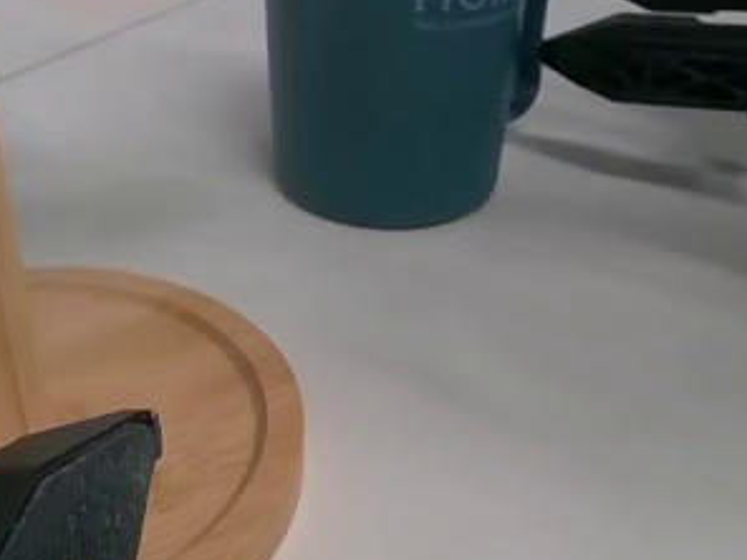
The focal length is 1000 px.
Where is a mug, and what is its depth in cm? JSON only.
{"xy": [397, 34], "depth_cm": 27.7}
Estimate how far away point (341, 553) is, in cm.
21.1
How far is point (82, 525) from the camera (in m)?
0.08
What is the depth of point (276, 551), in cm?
20.8
